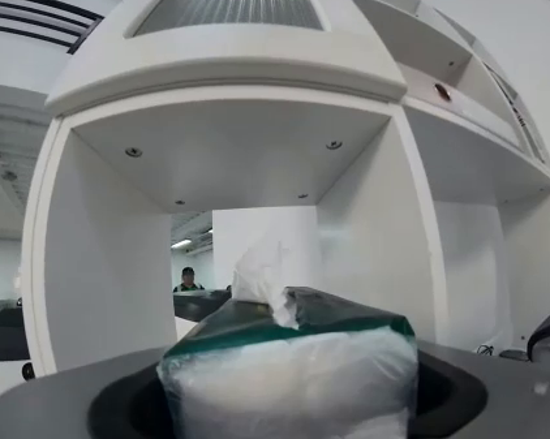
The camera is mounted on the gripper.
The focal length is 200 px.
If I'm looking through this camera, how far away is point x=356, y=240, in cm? 20.7 cm
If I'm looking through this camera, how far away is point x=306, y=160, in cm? 20.7 cm
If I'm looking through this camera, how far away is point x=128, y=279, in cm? 17.9 cm
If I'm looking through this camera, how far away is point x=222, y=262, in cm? 142.4 cm
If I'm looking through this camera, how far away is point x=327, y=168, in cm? 22.5 cm
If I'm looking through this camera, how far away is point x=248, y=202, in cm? 31.0 cm
